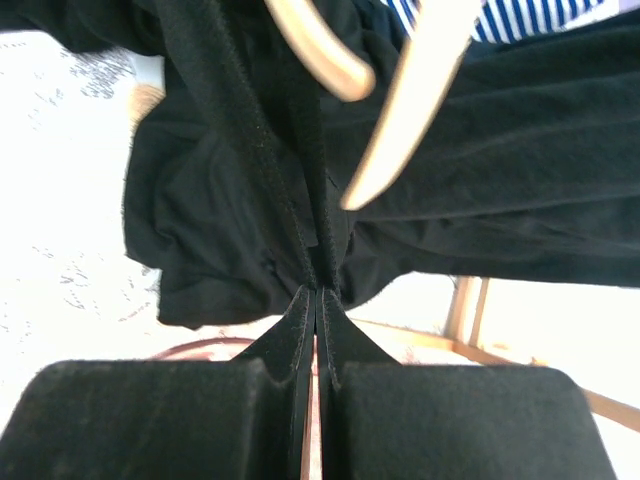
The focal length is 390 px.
Operator: Nearer to camera: pixel <162, 308>, or pixel <349, 132>?
Robot: Pixel <349, 132>.
Operator: Nearer to camera: pixel <578, 257>, or pixel <463, 396>?
Robot: Pixel <463, 396>.
Operator: Nearer to camera: pixel <6, 263>, or pixel <572, 313>?
Robot: Pixel <6, 263>.
Operator: How far apart are pixel <349, 132> and pixel <463, 396> in real space, point to point in metres? No need to be exact.
Robot: 0.22 metres.
Operator: need distance pixel <6, 263> to pixel <572, 313>
Give it in metres. No need to be exact.
Robot: 0.60 metres.
Operator: Tell me the distance from the camera to pixel <510, 243>. Give it in metres. No need to be exact.
Robot: 0.31 metres.
